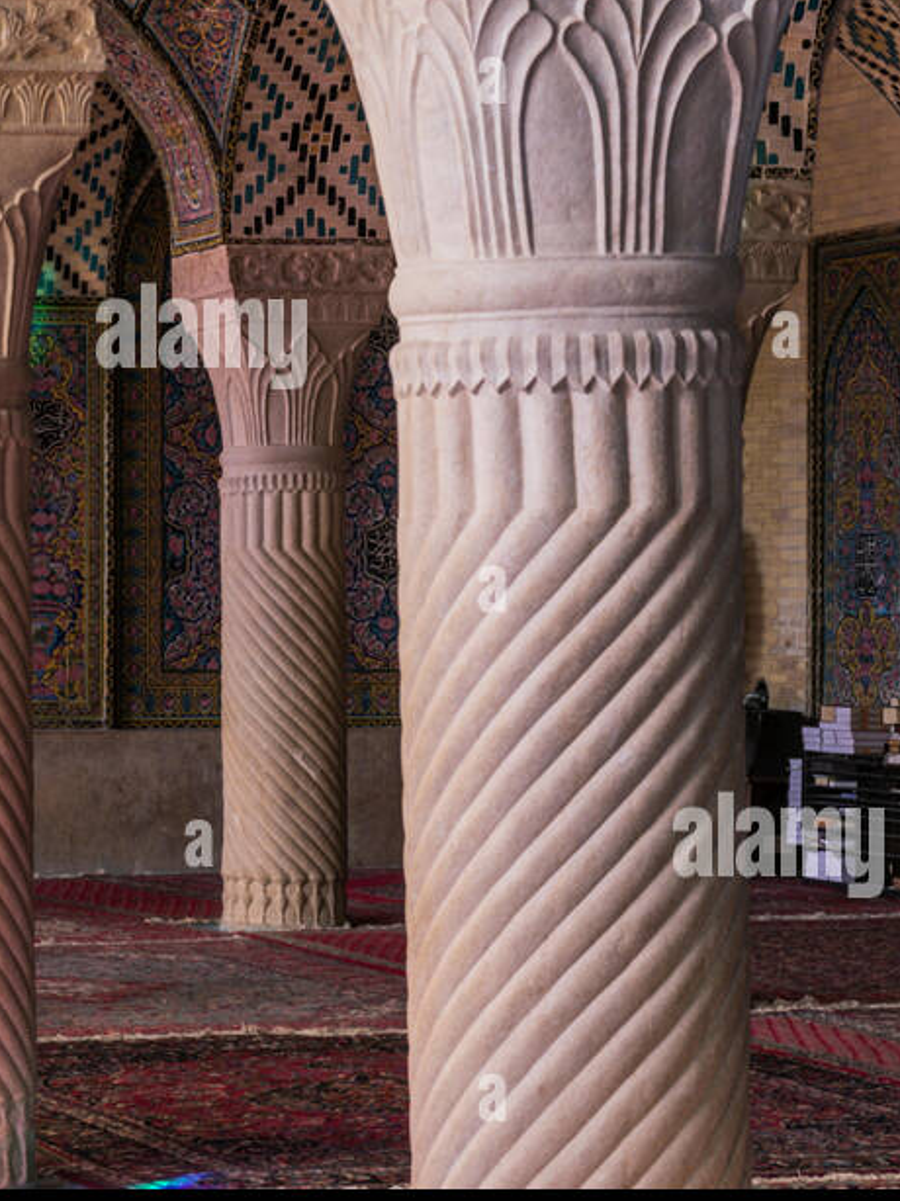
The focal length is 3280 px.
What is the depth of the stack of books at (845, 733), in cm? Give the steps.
Edges: (801, 730), (887, 730)
True size ≈ 37.8 cm
Apparent size = 887 - 801 = 86 px
Depth = focal length · true size / apparent size = 3280 · 37.8 / 86 = 1441.7 cm
